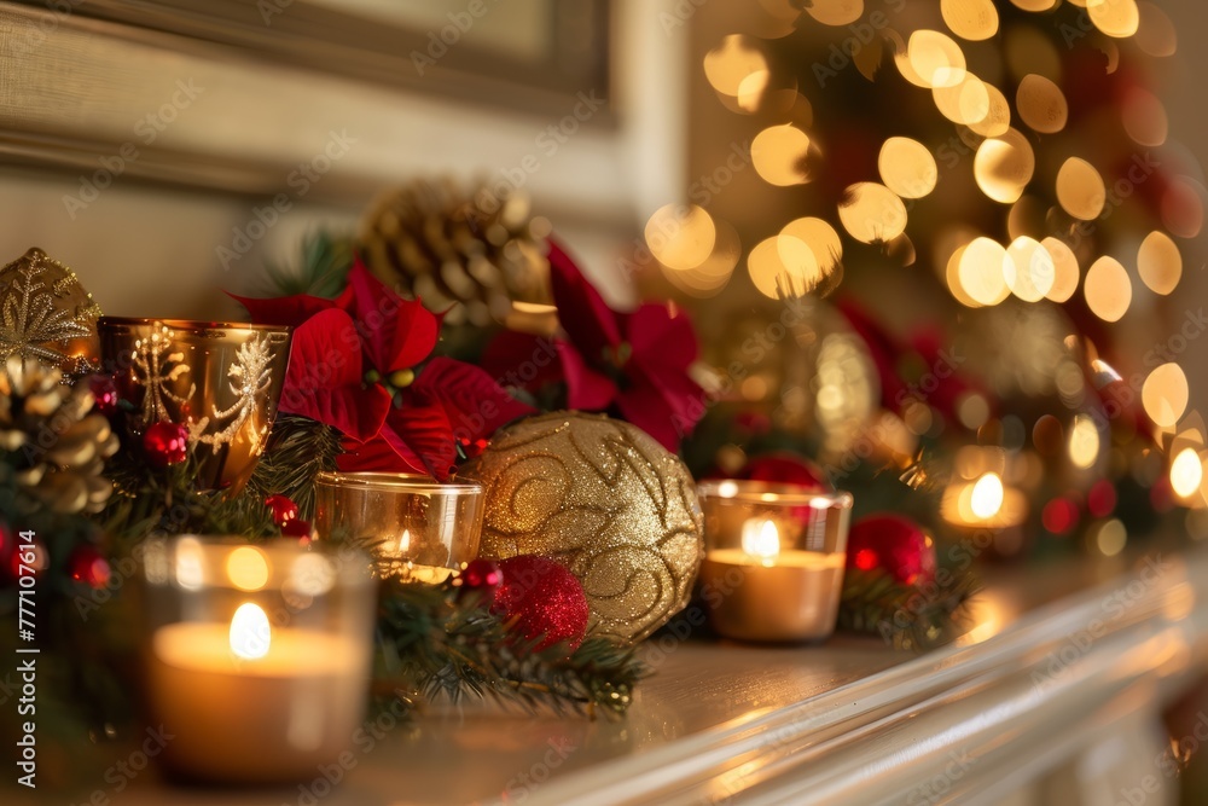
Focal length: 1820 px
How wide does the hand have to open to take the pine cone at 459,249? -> 8.3 cm
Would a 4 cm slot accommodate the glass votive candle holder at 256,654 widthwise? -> No
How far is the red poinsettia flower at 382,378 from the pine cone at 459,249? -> 15.3 cm
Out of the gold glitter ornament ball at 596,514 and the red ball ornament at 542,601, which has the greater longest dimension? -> The gold glitter ornament ball
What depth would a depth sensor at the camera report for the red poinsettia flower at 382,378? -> 63.8 cm
